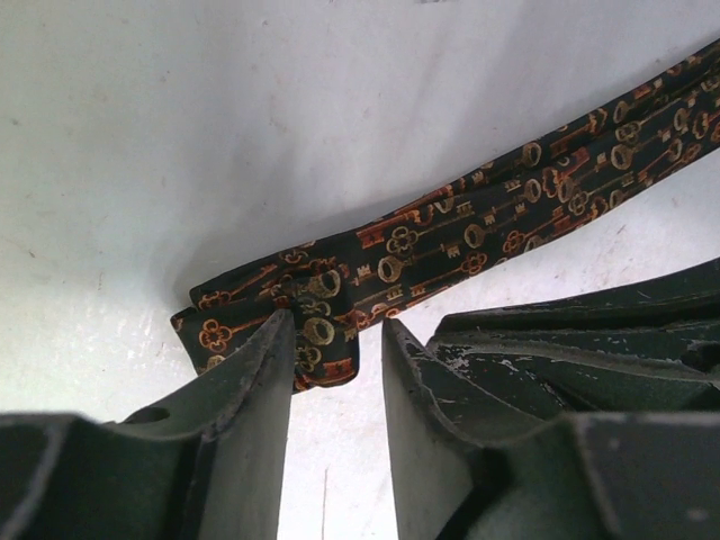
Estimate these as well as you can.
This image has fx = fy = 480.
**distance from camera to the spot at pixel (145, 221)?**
Looking through the camera, the spot at pixel (145, 221) is about 14.5 cm away.

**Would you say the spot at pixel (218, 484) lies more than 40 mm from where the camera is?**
yes

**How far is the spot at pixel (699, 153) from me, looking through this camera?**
The depth of the spot at pixel (699, 153) is 23.4 cm.

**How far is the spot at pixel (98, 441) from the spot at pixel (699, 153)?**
From the spot at pixel (98, 441) to the spot at pixel (699, 153) it is 27.6 cm.

